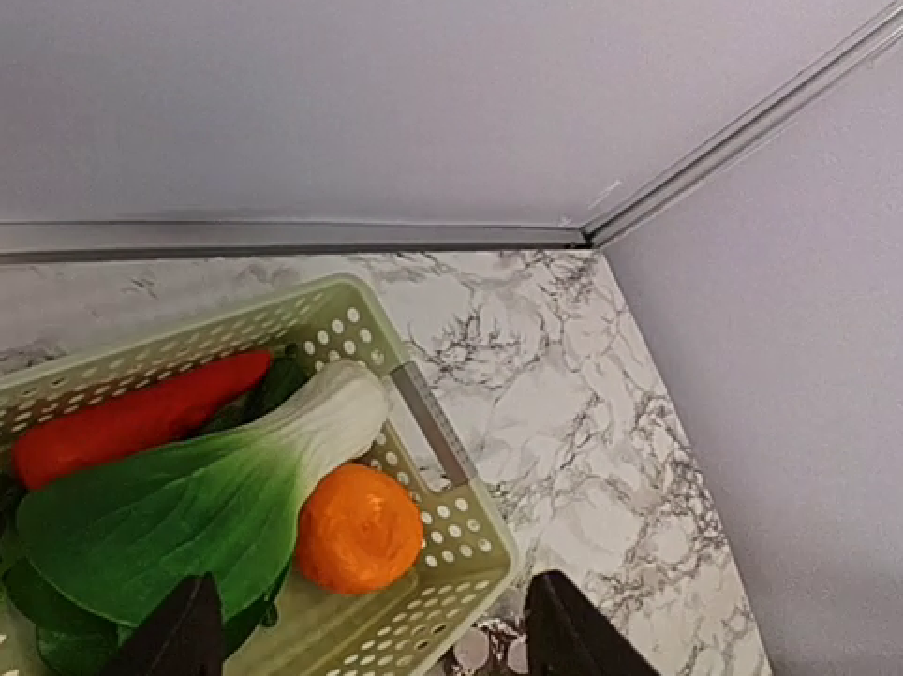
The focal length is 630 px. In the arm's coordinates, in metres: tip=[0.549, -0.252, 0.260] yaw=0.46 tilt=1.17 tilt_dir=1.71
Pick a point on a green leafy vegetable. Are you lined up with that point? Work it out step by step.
Green leafy vegetable: at (120, 530)
Going straight down, the gripper lands at: (93, 635)
Gap right in the image ≈ -0.002 m
Gap up in the image ≈ 0.044 m
Image right, in the arm's axes = (cos(yaw), sin(yaw)) = (cos(0.46), sin(0.46)) = (0.896, 0.444)
Image up, in the arm's axes = (-sin(yaw), cos(yaw)) = (-0.444, 0.896)
Move = gap right × image right + gap up × image up = -0.002 × (0.896, 0.444) + 0.044 × (-0.444, 0.896) = (-0.021, 0.039) m
Goal = tip + move = (0.549, -0.252) + (-0.021, 0.039) = (0.528, -0.213) m
Length of the move = √((-0.021)² + 0.039²) = 0.044 m
Lined up (within 0.02 m)? 0.044 ≥ 0.02, so no
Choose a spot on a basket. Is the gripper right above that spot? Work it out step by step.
Basket: at (338, 656)
Going straight down, the gripper lands at: (93, 635)
Gap right in the image ≈ 0.146 m
Gap up in the image ≈ 0.005 m, ignoring height (the point only appears below the landing spot because of the viewpoint)
Image right, in the arm's axes = (cos(yaw), sin(yaw)) = (cos(0.46), sin(0.46)) = (0.896, 0.444)
Image up, in the arm's axes = (-sin(yaw), cos(yaw)) = (-0.444, 0.896)
Move = gap right × image right + gap up × image up = 0.146 × (0.896, 0.444) + 0.005 × (-0.444, 0.896) = (0.129, 0.069) m
Goal = tip + move = (0.549, -0.252) + (0.129, 0.069) = (0.678, -0.183) m
Length of the move = √(0.129² + 0.069²) = 0.146 m
Lined up (within 0.02 m)? 0.146 ≥ 0.02, so no
